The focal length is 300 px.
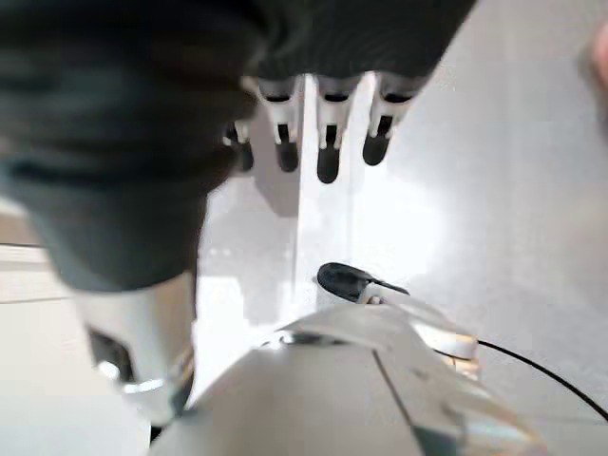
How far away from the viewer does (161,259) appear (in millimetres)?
63

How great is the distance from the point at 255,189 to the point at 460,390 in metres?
0.62

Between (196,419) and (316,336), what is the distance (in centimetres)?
9.3

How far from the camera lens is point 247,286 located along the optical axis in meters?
0.69

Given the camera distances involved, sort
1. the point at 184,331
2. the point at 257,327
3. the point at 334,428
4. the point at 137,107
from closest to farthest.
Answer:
the point at 137,107 → the point at 184,331 → the point at 334,428 → the point at 257,327

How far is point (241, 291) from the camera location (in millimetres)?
696

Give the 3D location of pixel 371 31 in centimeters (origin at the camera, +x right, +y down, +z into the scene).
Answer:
(1.8, -4.7, 6.7)

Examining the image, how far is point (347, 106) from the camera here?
0.483ft

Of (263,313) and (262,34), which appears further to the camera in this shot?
(263,313)

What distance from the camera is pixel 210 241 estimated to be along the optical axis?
0.73m

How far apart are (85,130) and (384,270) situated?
27.53 inches

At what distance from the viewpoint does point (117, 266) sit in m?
0.06

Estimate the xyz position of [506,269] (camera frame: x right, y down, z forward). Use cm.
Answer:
(46.1, 5.7, 64.0)

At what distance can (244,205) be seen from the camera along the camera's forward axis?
725mm

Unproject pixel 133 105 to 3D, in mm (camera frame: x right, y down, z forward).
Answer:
(-24, -21, 46)

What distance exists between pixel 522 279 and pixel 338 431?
70.4 cm

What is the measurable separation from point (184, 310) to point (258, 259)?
0.63 m

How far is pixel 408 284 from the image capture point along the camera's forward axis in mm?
679

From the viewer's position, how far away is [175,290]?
69 millimetres

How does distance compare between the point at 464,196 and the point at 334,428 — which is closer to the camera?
the point at 334,428

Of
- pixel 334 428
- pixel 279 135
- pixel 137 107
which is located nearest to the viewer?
pixel 137 107

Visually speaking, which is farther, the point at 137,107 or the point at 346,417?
the point at 346,417
